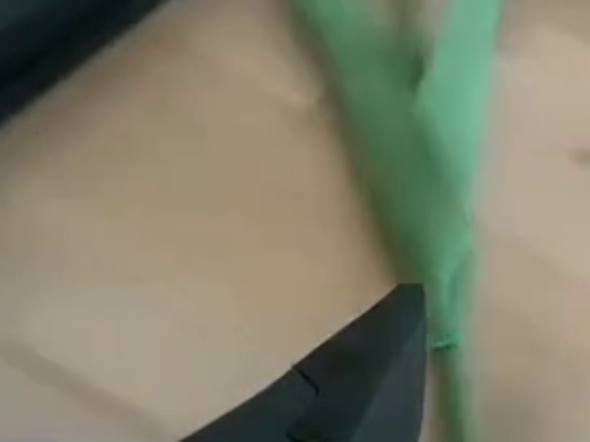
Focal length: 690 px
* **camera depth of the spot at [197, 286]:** 12.5 centimetres
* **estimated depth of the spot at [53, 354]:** 11.8 centimetres
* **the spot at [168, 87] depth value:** 14.5 centimetres
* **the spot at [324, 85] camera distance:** 14.8 centimetres
